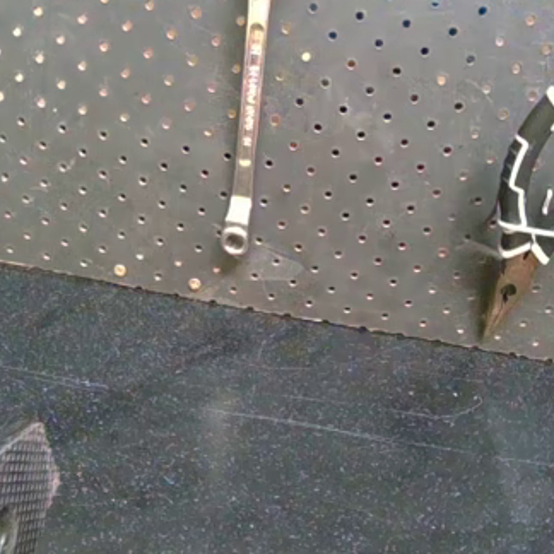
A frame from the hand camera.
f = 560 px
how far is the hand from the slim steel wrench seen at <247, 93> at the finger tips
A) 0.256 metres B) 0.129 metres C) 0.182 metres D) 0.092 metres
A)
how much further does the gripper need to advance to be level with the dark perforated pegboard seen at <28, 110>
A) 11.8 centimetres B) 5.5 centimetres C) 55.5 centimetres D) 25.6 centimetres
D)
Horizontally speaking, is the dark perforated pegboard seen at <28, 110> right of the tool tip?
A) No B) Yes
A)
